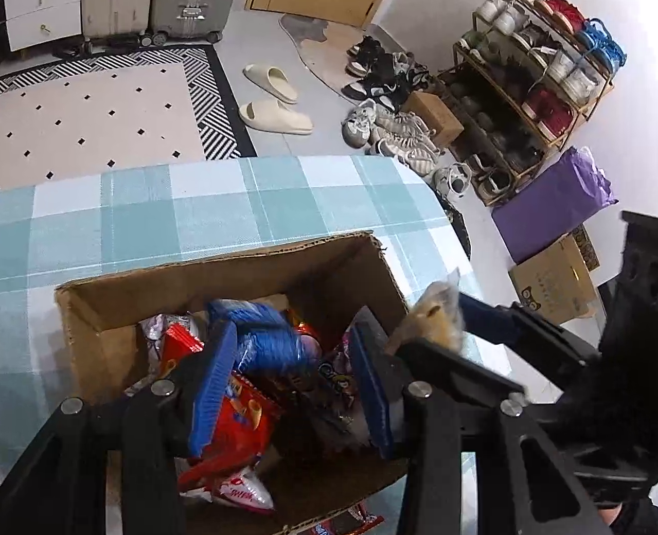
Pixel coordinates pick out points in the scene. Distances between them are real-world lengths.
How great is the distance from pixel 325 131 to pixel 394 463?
1.47 m

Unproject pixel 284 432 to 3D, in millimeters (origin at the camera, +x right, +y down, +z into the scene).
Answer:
(-38, 156, 267)

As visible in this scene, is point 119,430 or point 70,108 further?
point 70,108

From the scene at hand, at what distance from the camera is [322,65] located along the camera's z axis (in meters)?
1.73

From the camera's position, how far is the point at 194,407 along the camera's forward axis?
68mm

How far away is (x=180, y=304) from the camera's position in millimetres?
241

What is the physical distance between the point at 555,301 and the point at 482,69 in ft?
4.30

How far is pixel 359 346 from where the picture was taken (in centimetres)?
10.3

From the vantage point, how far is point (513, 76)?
51.56 inches

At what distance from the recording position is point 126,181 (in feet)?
1.03

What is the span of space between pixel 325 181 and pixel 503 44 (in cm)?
177.7

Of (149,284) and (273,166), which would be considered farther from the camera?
(273,166)

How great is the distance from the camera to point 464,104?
155.5cm

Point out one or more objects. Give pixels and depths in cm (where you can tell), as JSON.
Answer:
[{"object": "blue packet", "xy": [268, 341]}, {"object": "cardboard box", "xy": [199, 274], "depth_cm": 20.2}]

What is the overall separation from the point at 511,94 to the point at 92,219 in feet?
6.17

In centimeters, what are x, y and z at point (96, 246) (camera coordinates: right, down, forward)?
(-24.5, -1.9, 27.1)

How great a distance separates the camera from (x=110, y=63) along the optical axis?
3.484 ft
